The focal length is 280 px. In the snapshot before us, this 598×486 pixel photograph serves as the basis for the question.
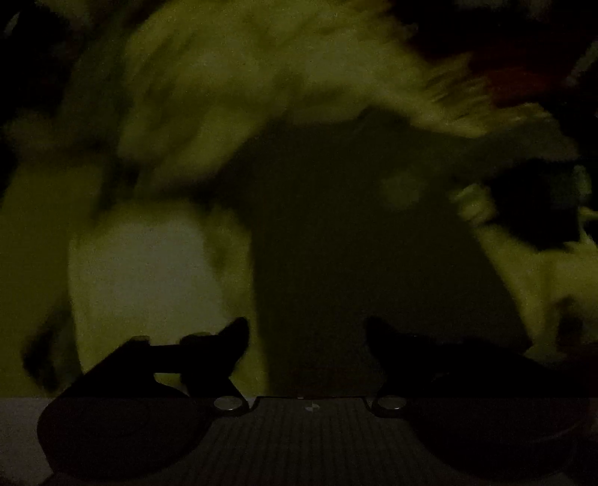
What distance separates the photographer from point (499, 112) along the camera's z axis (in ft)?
1.626

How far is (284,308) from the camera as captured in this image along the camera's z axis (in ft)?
0.930

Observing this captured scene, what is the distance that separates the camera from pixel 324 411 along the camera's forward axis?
0.057m

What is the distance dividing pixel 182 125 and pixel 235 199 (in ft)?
0.495

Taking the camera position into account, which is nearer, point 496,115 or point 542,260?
point 542,260

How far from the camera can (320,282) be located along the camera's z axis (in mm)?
297

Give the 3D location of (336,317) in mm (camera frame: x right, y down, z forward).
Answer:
(22, 63, 278)

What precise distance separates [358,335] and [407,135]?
298 mm

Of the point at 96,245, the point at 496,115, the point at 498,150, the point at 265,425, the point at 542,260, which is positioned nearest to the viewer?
the point at 265,425

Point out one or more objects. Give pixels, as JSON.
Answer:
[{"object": "dark shirt", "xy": [358, 239]}]

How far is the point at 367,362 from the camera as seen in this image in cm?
25.2

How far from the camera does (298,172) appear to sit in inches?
13.86

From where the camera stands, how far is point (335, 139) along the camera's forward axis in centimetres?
36.9

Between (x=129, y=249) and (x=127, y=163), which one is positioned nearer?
(x=129, y=249)

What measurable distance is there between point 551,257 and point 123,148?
690 mm

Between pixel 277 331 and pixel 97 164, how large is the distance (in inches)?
18.41

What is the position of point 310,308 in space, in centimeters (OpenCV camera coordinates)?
(-0.5, 5.5, 28.3)

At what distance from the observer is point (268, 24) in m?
0.475
